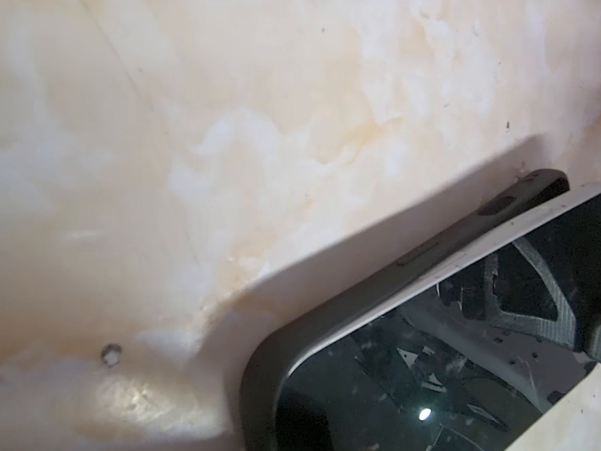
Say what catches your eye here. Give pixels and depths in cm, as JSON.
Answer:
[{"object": "black phone case", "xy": [261, 376], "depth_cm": 8.9}]

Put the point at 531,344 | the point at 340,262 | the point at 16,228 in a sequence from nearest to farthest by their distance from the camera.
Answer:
the point at 16,228 < the point at 340,262 < the point at 531,344

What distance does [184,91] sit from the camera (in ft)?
0.258

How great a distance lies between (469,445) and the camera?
0.142 meters

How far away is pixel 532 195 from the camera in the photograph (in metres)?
0.148

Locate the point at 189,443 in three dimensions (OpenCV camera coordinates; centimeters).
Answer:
(-2.1, 3.9, 8.8)

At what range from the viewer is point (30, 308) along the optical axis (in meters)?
0.067

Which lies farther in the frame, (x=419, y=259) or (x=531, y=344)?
(x=531, y=344)

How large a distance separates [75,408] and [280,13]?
0.076 meters

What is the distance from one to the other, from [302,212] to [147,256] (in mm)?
35

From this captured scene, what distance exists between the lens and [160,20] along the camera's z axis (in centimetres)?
7.4

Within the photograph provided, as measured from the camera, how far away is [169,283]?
8.1 centimetres

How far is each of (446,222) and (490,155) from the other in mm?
29

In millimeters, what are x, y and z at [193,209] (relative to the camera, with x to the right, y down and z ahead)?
(-19, -3, 82)

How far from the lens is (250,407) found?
0.296 feet

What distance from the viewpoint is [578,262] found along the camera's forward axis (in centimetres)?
15.6

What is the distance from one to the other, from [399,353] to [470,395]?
0.140 ft

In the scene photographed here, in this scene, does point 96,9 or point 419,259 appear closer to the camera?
point 96,9
